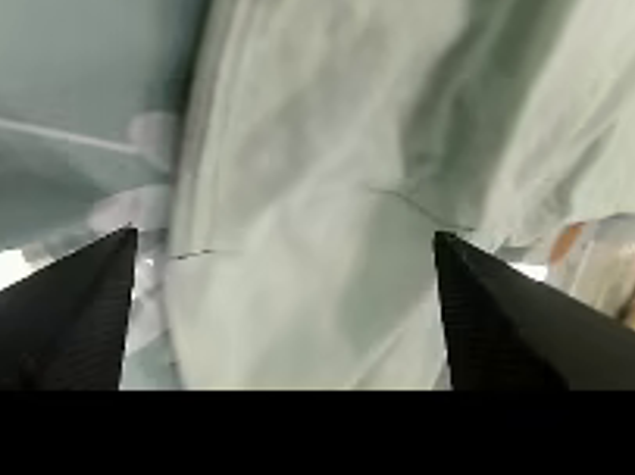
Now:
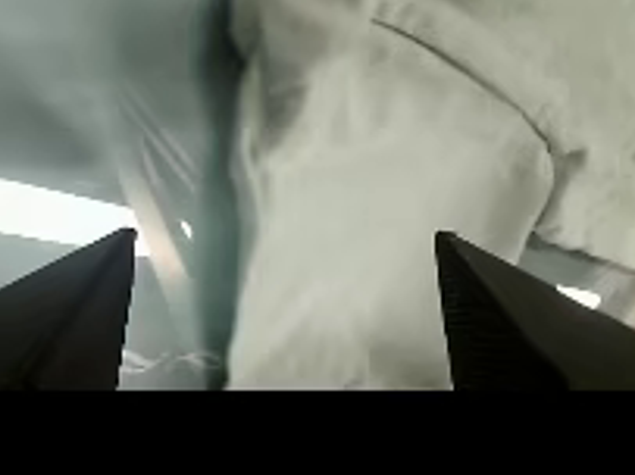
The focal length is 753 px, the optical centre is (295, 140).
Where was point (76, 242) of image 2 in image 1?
out of view
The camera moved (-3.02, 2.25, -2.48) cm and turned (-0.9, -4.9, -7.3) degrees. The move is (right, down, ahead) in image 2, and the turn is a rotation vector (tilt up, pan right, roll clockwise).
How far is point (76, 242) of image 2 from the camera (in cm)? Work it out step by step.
In image 1: out of view, so can't triangulate
Estimated depth ≈ 19.1 cm
